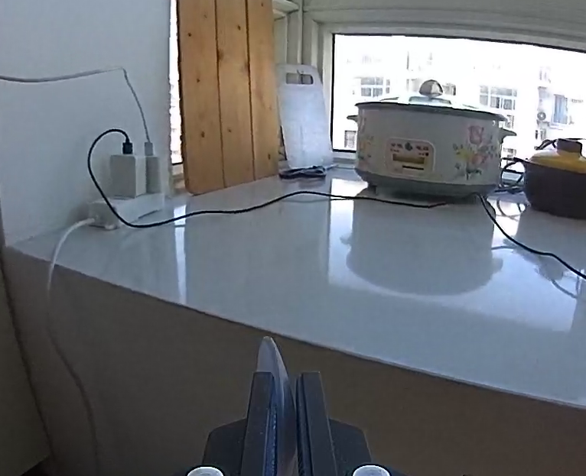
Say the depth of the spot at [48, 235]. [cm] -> 50.7 cm
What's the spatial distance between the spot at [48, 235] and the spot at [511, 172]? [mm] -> 812 mm
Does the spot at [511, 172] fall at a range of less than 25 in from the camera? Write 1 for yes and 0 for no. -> 0
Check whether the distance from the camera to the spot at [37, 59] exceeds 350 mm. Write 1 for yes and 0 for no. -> 1
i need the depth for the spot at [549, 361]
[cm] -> 26.6 cm
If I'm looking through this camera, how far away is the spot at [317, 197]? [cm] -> 73.2 cm
